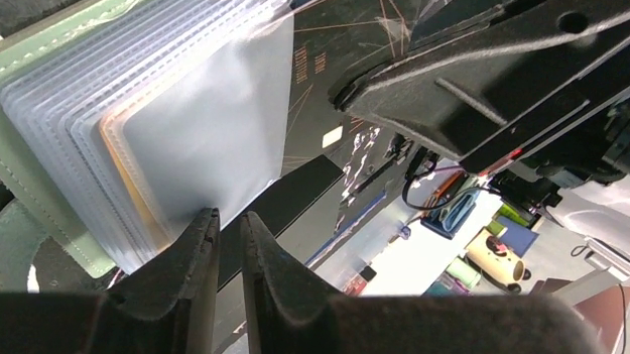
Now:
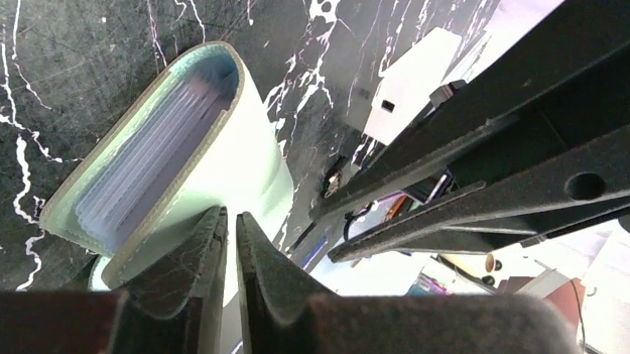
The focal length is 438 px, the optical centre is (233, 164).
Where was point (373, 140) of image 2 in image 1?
hidden
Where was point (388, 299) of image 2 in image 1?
on the gripper
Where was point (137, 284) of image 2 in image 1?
on the gripper
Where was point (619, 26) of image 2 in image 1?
out of view
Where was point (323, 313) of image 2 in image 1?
on the gripper
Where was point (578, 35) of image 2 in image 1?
out of view
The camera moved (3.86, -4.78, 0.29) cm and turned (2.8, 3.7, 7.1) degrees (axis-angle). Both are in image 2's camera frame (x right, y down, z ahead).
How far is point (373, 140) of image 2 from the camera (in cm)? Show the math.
Match in image 1: hidden, so can't triangulate
Depth ≈ 42.4 cm
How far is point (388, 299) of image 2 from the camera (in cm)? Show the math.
Match in image 1: it moves with the camera, so can't triangulate
Depth ≈ 3.4 cm
